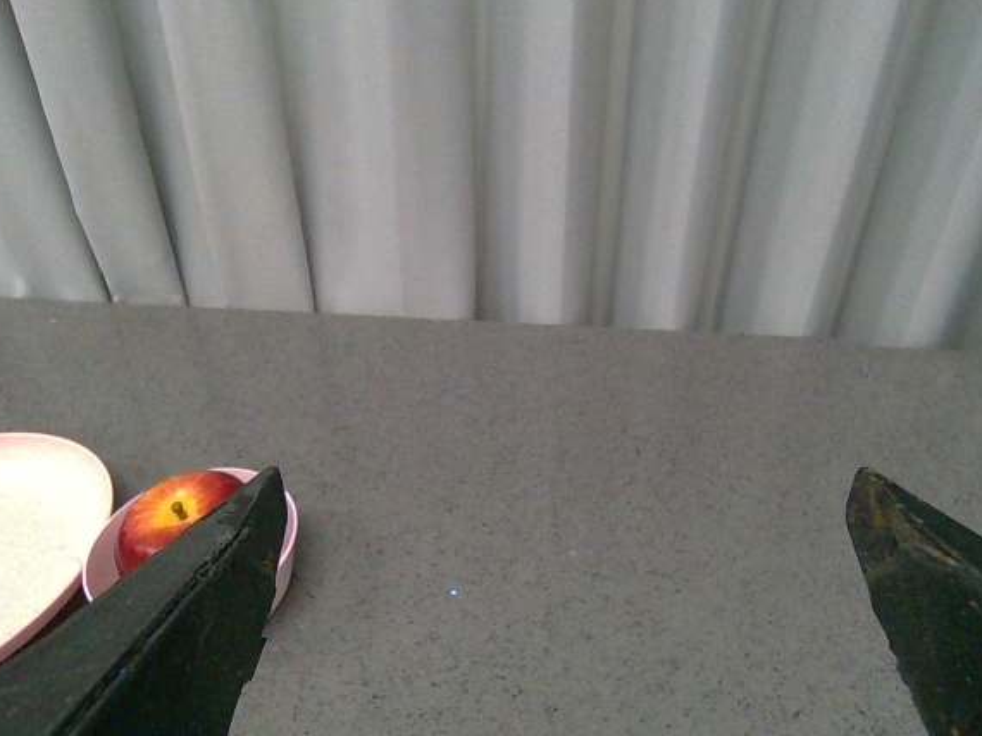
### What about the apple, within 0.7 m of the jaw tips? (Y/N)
Y.

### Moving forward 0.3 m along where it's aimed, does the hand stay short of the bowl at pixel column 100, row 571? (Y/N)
N.

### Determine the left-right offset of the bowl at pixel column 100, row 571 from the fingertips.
Left by 0.242 m.

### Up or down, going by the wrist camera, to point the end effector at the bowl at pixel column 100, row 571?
Down.

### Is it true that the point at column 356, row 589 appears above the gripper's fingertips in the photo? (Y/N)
N.

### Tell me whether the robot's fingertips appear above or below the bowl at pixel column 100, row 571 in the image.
Above.

